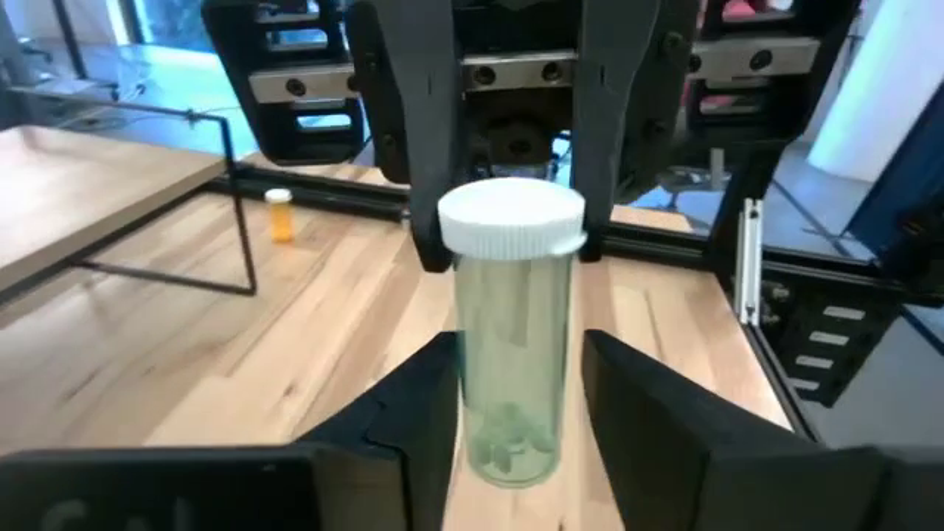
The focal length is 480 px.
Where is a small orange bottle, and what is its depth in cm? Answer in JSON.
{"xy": [276, 196], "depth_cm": 55.7}
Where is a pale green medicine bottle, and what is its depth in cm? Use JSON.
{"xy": [509, 219], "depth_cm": 7.8}
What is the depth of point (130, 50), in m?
3.976
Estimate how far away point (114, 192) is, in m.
0.337
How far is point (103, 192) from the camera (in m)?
0.335
